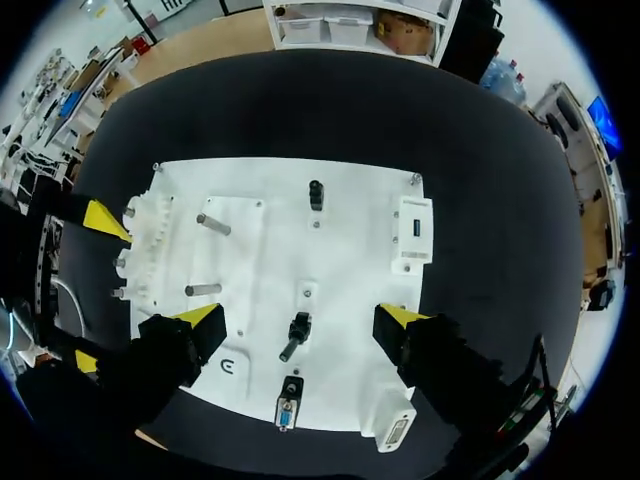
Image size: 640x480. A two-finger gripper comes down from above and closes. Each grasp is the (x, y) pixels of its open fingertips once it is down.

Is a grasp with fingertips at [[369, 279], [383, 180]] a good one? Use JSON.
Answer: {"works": false, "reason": "misses"}

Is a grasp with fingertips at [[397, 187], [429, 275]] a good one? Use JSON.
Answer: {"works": true}

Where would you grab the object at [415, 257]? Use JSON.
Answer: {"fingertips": [[378, 230], [436, 237]]}

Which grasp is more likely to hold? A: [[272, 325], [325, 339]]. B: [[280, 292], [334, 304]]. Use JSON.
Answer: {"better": "A", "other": "misses"}

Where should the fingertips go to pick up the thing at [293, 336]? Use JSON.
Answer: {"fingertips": [[275, 326], [322, 337]]}

